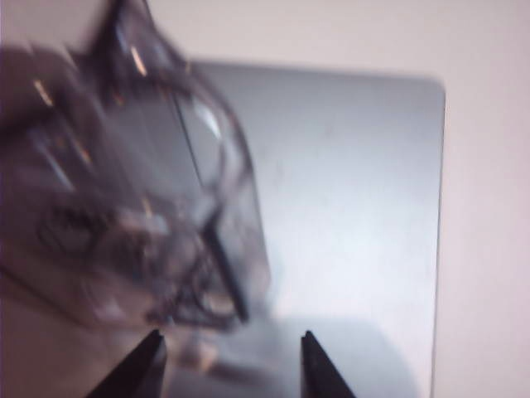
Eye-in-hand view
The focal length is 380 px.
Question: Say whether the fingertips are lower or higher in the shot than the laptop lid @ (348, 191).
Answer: lower

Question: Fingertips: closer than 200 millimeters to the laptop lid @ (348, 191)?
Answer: yes

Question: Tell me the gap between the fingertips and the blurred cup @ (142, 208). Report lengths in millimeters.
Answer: 102 millimeters

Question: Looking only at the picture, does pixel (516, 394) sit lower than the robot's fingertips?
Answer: yes

